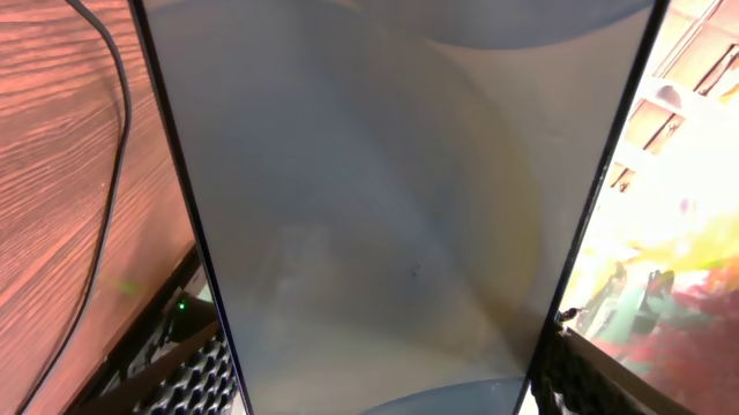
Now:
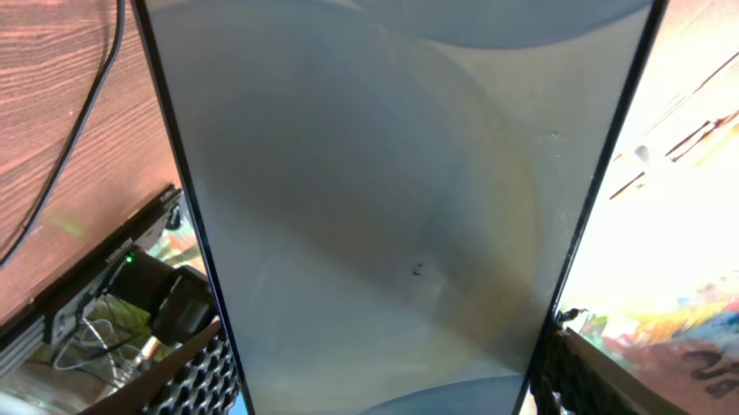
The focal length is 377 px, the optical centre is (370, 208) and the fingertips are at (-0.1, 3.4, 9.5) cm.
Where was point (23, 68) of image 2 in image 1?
[55, 156]
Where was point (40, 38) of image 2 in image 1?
[64, 127]
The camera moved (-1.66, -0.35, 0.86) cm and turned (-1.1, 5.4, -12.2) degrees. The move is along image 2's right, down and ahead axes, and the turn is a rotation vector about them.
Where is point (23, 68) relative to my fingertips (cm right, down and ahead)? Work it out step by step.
In image 1: (55, 156)
Lens distortion: small, but the parallax is too slight for a reliable depth
Depth ≈ 22.1 cm
Right of the camera ≈ -20.6 cm
Down from the camera ≈ -8.3 cm
Offset = (right, down, depth) − fingertips = (-20.6, -8.3, 22.1) − (-0.1, 3.4, 9.5) = (-20.5, -11.7, 12.6) cm
Is that point where the fingertips would close? no
